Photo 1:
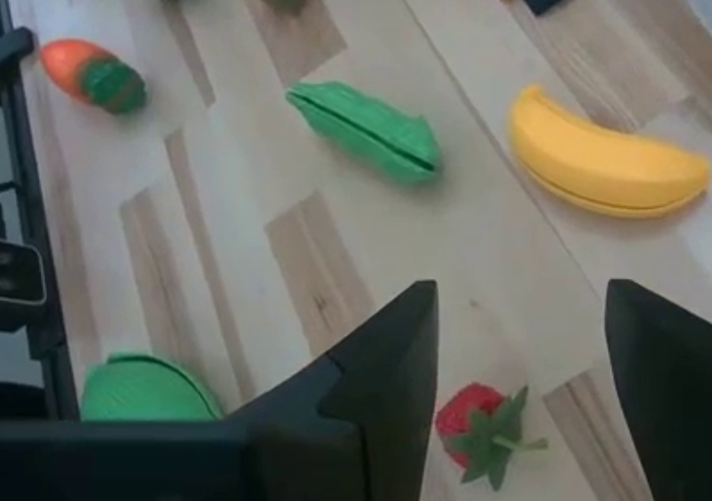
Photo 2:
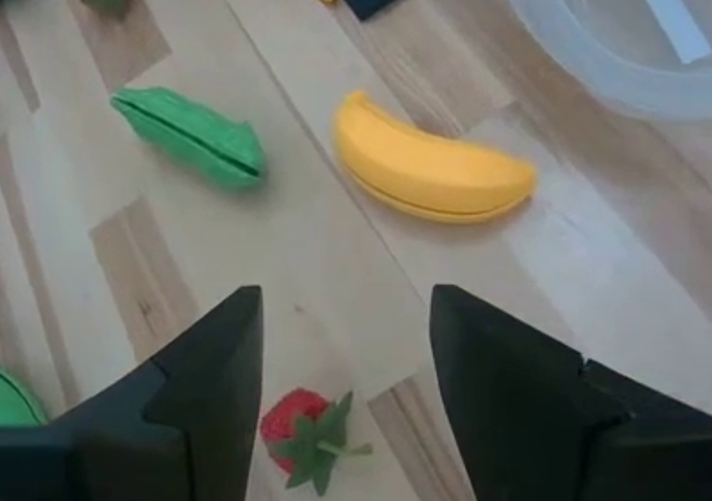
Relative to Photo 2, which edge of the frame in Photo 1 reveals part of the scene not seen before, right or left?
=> Left.
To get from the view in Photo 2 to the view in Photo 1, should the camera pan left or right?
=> Left.
